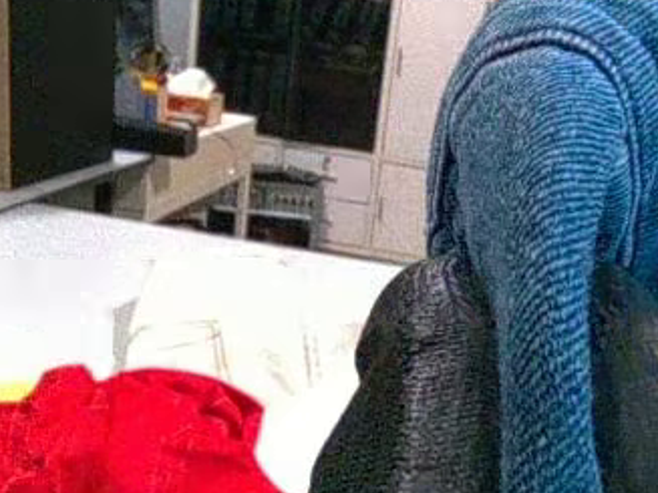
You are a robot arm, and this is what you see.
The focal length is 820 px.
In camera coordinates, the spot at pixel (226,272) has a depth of 79.4 centimetres.
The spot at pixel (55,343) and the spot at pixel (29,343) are 2.1 centimetres apart.
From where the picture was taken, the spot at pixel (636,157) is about 8.8 centimetres away.
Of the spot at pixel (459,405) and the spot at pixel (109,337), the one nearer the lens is the spot at pixel (459,405).
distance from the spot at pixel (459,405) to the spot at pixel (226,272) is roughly 73.9 centimetres
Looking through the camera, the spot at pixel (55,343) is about 77.6 centimetres away.
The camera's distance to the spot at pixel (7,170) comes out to 121.3 centimetres.
